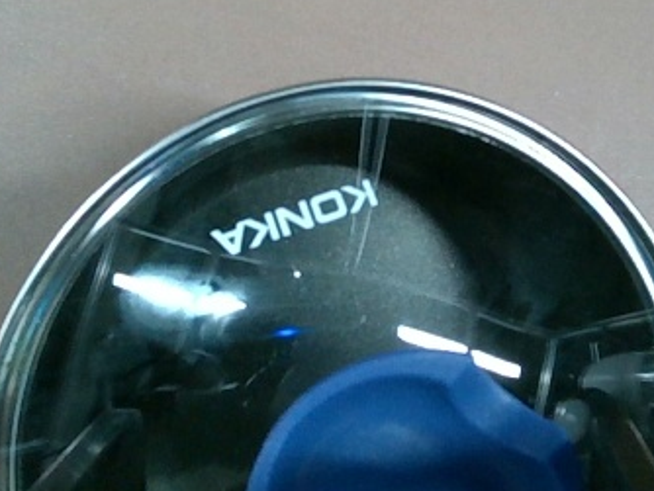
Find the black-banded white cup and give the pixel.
I can't answer that: there isn't a black-banded white cup in the photo.

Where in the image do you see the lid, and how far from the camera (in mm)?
(x=373, y=245), 214 mm

